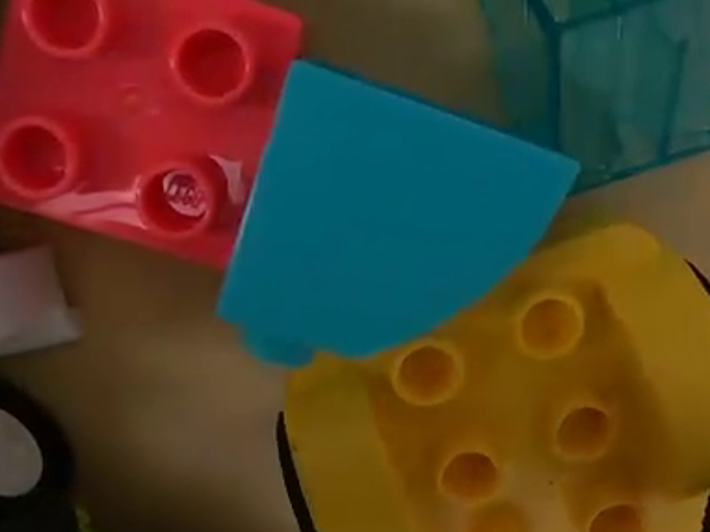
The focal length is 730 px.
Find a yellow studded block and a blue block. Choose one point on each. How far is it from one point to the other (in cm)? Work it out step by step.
Yellow studded block: at (510, 471), depth ≈ 10.2 cm
Blue block: at (394, 207), depth ≈ 8.3 cm
Gap across the image ≈ 3.9 cm
Depth gap = 10.2 - 8.3 = 1.9 cm
Total distance = sqrt(gap across the image^2 + depth gap^2) = sqrt(3.9^2 + 1.9^2) = 4.3 cm
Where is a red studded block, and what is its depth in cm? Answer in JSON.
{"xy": [138, 75], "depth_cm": 8.7}
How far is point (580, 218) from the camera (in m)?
0.117
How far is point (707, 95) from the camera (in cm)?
9.4
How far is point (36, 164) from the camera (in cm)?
9.0
